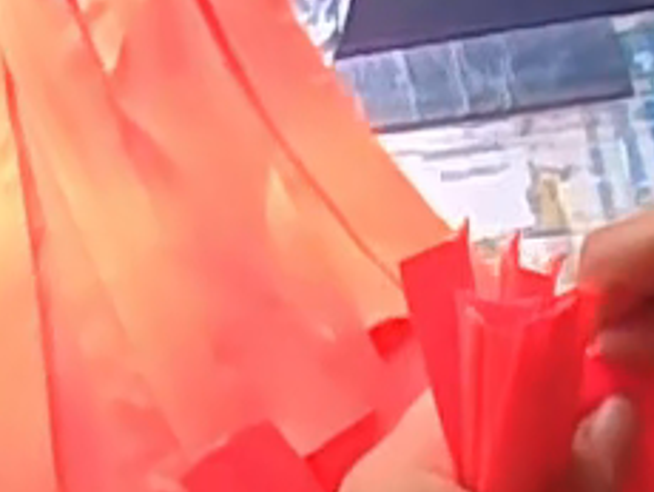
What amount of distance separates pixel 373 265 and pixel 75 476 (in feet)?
0.389

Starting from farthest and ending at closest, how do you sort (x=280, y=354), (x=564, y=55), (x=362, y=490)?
(x=564, y=55) → (x=280, y=354) → (x=362, y=490)

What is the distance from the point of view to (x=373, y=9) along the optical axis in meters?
0.648

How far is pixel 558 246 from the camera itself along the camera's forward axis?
587mm

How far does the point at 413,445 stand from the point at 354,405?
13.8cm

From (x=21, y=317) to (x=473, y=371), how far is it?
0.218m

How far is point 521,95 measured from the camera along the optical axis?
2.034 ft

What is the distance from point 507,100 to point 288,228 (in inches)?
4.29

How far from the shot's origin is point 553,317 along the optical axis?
14.71 inches

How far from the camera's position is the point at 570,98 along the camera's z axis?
62.0cm

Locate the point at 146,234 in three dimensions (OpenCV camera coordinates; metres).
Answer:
(-0.059, -0.004, 0.555)

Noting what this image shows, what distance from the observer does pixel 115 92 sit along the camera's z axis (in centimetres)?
57.4

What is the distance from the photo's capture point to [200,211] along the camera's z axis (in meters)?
0.556

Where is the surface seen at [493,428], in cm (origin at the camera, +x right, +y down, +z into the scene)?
(3.8, 4.1, 38.2)

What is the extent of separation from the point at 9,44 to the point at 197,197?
10.2 cm

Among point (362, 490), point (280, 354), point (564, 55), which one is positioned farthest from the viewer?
point (564, 55)

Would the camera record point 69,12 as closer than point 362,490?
No

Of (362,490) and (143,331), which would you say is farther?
(143,331)

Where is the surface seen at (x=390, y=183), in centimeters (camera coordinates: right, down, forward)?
(2.3, -2.2, 59.3)

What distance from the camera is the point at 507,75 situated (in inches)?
24.65

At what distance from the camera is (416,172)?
0.602 metres

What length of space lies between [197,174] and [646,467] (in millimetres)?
191
